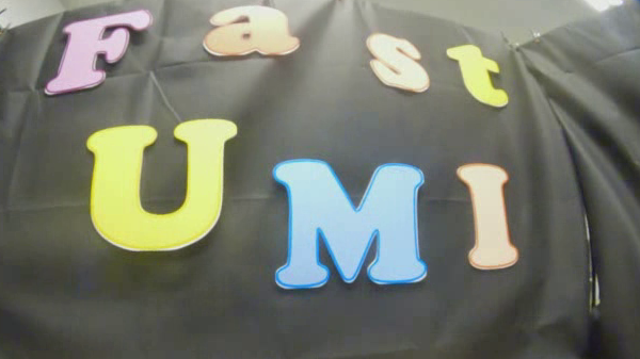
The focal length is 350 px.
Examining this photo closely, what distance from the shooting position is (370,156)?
81.5 centimetres

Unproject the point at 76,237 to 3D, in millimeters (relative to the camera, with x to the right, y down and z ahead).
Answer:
(-522, 115, 592)

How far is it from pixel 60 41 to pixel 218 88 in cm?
54.7

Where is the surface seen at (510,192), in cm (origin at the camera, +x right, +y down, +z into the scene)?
(55.3, 0.2, 88.1)

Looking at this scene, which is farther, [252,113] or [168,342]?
[252,113]

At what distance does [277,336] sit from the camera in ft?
2.15

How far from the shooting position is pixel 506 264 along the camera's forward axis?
0.82 metres

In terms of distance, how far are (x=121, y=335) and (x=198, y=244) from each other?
0.963 feet

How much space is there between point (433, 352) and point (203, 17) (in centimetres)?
117.0

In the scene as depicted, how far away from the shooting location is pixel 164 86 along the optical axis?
2.468ft

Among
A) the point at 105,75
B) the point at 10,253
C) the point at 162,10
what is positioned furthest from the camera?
the point at 162,10

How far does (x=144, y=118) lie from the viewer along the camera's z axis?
718 mm

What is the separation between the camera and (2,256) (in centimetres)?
52.2

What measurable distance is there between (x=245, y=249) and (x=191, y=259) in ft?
0.39

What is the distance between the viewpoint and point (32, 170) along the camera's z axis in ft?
1.99

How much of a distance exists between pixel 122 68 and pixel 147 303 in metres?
0.67

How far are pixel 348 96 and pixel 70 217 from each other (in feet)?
2.39

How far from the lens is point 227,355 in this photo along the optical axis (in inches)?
24.29

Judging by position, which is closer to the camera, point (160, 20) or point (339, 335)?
point (339, 335)

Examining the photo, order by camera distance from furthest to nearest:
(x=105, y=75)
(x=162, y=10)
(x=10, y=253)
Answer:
(x=162, y=10) → (x=105, y=75) → (x=10, y=253)

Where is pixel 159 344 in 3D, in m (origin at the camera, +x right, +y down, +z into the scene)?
(-0.336, 0.392, 0.583)

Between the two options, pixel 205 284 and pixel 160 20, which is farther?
pixel 160 20

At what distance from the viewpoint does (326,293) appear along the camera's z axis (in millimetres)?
702
